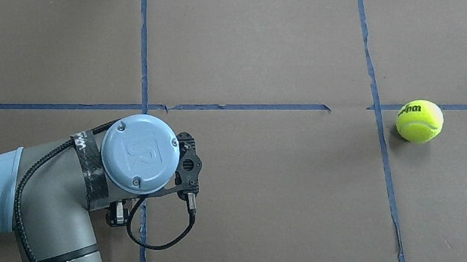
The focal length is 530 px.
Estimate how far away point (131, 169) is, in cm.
49.6
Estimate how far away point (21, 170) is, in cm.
49.3
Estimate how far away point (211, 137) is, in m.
0.880
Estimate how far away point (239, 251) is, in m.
0.812
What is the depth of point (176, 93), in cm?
90.5
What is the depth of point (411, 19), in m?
0.968
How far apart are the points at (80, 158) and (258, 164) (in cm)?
42.8
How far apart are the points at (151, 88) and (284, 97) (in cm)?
23.0
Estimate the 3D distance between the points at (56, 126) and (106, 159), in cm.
41.3
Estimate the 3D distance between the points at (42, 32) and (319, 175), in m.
0.542
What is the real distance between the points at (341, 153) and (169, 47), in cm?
34.9
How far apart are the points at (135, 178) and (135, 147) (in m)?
0.029
